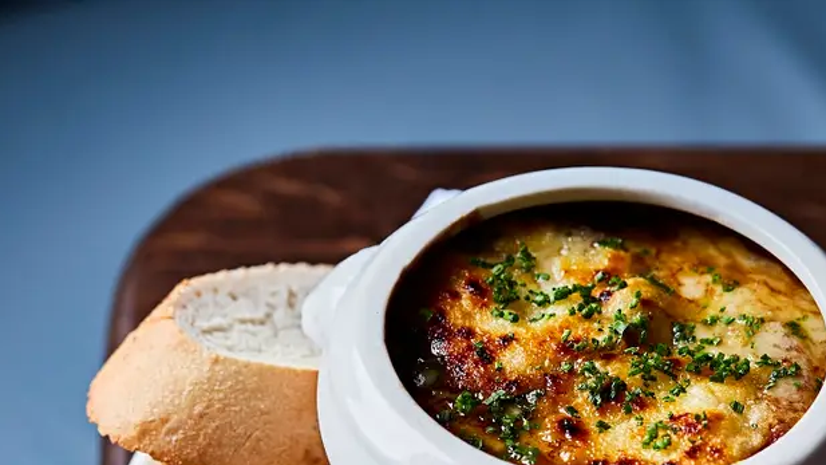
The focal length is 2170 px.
**I'm wondering how far the melted cheese crust at <608, 341> is from the baguette slice at <220, 375>. No need to be exact.**
10 cm.

